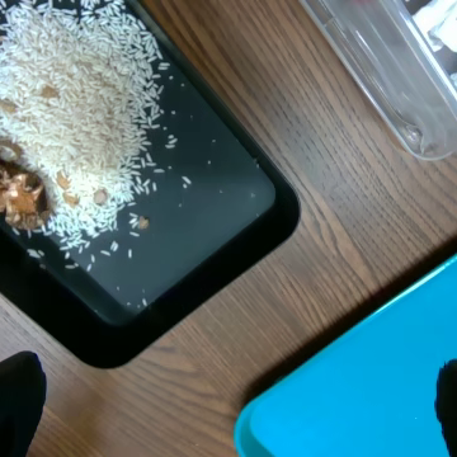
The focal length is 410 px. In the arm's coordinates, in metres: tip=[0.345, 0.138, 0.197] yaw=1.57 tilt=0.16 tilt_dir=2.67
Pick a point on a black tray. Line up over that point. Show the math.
Black tray: pixel (222, 221)
Where the gripper would land: (221, 188)
Error right in the picture ~ 0.000 m
Error up in the picture ~ -0.024 m
Picture right, in the arm's axes = (cos(yaw), sin(yaw)) = (cos(1.57), sin(1.57)) = (0.001, 1.000)
Picture up, in the arm's axes = (-sin(yaw), cos(yaw)) = (-1.000, 0.001)
Move = error right * picture right + error up * picture up = 0.000 * (0.001, 1.000) + (-0.024) * (-1.000, 0.001) = (0.024, 0.000) m
Goal = tip + move = (0.345, 0.138) + (0.024, 0.000) = (0.369, 0.138) m
Length of the move = sqrt(0.024**2 + 0.000**2) = 0.024 m
Lined up before the move (within 0.02 m)? 0.024 >= 0.02, so no
